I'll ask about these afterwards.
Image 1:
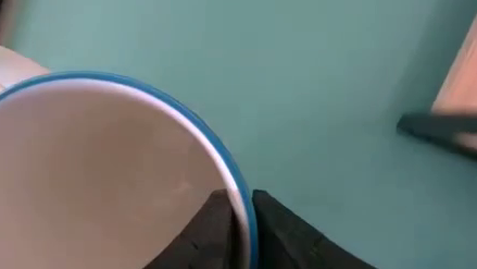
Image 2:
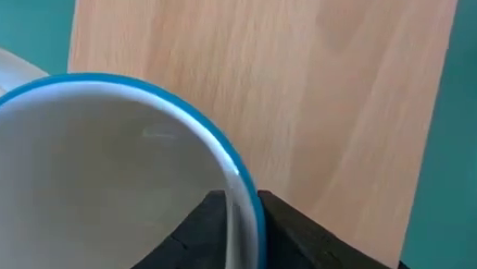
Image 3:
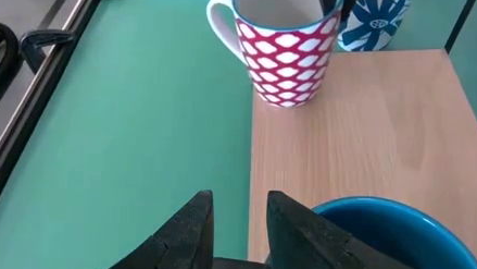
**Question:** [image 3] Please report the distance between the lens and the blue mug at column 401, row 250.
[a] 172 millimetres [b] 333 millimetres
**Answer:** a

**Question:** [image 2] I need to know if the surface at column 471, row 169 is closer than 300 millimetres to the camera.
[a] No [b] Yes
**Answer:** b

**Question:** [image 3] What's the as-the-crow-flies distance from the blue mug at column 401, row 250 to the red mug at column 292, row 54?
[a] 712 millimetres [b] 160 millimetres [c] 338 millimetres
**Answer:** b

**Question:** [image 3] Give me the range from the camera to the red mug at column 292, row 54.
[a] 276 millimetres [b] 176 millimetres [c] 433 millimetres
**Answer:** a

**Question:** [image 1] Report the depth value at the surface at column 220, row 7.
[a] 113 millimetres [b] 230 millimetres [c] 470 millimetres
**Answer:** b

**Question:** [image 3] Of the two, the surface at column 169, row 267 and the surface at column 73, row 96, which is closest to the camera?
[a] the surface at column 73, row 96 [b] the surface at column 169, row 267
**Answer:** b

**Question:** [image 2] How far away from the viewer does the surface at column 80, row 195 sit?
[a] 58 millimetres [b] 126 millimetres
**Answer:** b

